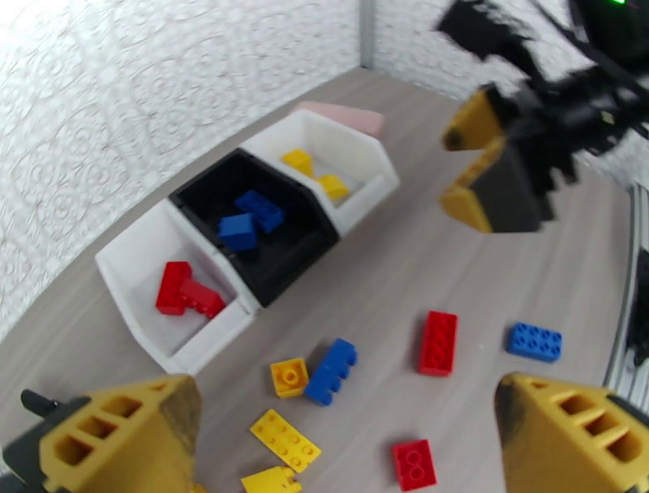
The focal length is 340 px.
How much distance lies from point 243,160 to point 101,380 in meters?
0.344

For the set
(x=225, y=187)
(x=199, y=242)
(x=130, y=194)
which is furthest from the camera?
(x=130, y=194)

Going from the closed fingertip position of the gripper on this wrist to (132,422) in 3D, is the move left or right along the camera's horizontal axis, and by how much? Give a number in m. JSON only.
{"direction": "left", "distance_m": 0.050}

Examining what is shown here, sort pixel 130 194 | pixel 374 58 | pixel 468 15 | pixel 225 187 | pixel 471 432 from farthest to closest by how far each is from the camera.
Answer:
1. pixel 374 58
2. pixel 130 194
3. pixel 225 187
4. pixel 471 432
5. pixel 468 15

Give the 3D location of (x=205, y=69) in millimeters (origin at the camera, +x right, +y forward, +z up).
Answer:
(-234, 494, 287)

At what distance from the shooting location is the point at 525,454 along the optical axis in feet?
0.216

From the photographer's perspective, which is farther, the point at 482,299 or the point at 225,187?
the point at 225,187

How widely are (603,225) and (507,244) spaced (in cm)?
21.4

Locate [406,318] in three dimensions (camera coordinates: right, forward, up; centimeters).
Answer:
(7.0, 35.3, -8.8)

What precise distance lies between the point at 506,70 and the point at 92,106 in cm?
77.0

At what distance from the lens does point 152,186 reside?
0.526m

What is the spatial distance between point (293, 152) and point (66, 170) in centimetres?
36.7

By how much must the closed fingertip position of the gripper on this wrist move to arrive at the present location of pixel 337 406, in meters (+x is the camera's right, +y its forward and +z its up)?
(-0.006, 0.205, -0.116)

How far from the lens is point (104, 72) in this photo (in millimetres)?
348

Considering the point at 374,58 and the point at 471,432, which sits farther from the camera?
the point at 374,58

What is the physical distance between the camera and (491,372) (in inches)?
12.04

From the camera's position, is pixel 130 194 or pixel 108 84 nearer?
pixel 108 84

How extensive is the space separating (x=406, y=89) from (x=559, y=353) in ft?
1.979

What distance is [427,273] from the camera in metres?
0.387

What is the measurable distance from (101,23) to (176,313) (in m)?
0.419

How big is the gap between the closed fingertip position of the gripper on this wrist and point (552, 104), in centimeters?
20.3

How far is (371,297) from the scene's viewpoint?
371 mm

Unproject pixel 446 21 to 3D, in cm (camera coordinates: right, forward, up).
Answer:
(6.5, 16.7, 13.1)

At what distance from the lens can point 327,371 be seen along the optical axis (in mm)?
290

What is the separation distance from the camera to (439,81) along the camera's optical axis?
0.720 m

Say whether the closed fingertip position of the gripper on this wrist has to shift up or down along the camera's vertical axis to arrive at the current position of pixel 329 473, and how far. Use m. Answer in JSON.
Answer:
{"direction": "down", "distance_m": 0.170}

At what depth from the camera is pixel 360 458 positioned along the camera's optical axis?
26.0cm
